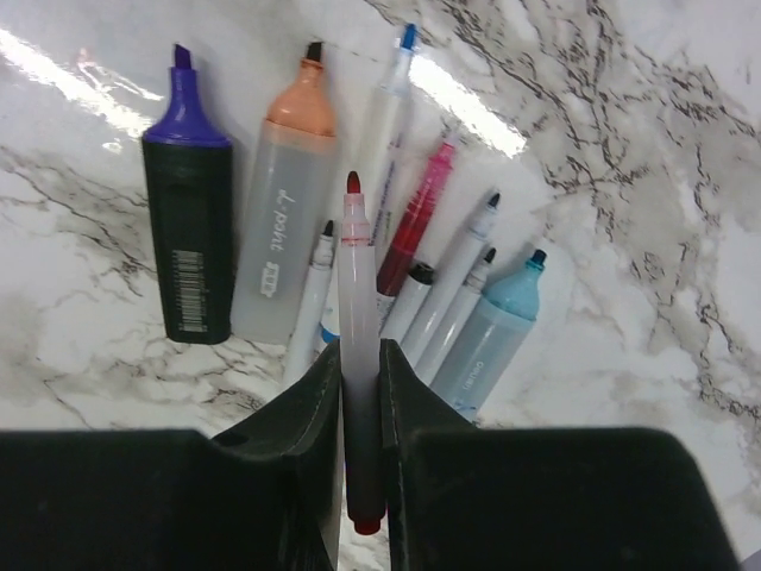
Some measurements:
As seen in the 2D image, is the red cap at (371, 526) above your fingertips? Nope.
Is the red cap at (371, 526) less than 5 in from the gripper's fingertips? yep
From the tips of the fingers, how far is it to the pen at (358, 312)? It's 37 mm.
